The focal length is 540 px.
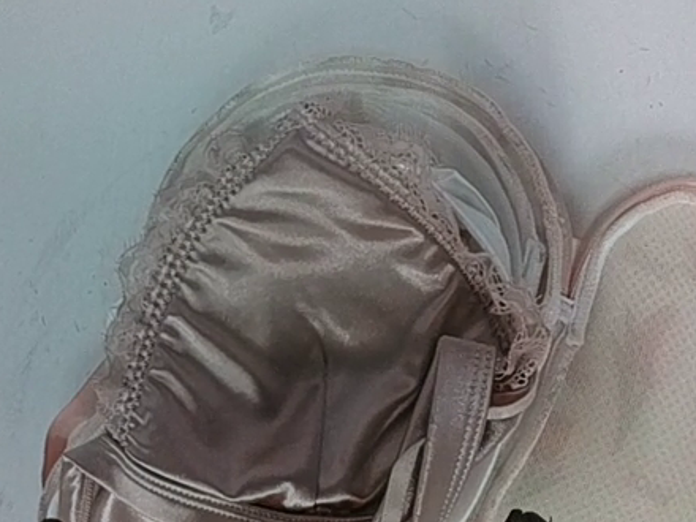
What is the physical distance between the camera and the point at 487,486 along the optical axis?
0.18m

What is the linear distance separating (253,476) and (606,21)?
0.24 m

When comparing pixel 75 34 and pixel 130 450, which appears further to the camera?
pixel 75 34

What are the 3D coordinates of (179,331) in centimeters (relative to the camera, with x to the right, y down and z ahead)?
(-5.9, 2.5, 18.3)

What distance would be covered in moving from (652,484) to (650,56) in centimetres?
17.7

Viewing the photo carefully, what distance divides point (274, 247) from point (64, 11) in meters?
0.28

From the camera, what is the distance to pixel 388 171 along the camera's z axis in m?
0.18

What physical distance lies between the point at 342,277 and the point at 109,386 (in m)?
0.09

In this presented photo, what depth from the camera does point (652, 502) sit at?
17.3 centimetres

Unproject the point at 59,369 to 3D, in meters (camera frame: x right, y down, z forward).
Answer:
(-0.155, 0.058, 0.261)

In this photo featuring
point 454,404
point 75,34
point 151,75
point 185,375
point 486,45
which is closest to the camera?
point 454,404

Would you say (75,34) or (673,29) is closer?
(673,29)

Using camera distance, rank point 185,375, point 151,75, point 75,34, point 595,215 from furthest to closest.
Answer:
point 75,34 > point 151,75 > point 595,215 > point 185,375

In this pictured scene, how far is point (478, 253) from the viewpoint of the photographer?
16.5 cm

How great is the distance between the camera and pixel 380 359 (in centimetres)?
18.2

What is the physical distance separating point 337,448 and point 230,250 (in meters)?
0.08

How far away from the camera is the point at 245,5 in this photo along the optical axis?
0.27m

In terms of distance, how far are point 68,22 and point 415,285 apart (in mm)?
306

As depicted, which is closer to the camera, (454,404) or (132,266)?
(454,404)

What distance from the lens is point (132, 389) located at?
0.17 m

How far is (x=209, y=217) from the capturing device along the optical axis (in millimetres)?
184

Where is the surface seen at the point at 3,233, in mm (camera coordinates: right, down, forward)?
(-216, -19, 295)

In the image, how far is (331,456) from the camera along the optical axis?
0.17m
